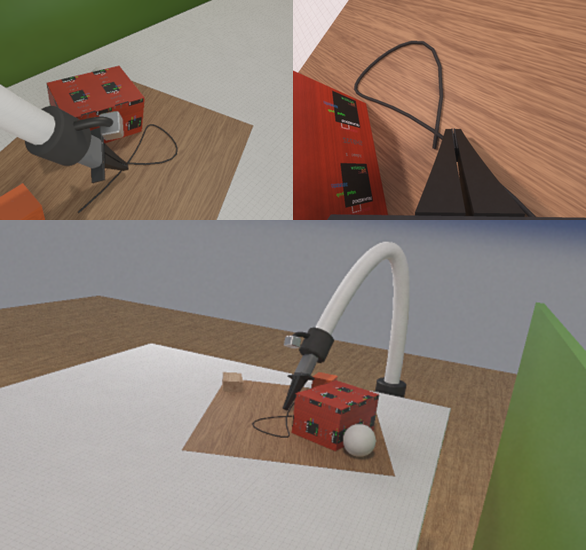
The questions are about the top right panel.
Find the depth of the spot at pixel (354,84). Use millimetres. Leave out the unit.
222
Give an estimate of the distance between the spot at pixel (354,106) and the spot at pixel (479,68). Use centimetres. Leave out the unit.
12.8
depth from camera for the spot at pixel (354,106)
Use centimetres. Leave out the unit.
18.3
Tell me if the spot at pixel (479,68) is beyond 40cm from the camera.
nope
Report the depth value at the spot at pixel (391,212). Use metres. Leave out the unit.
0.160
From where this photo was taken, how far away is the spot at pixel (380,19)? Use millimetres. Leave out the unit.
239
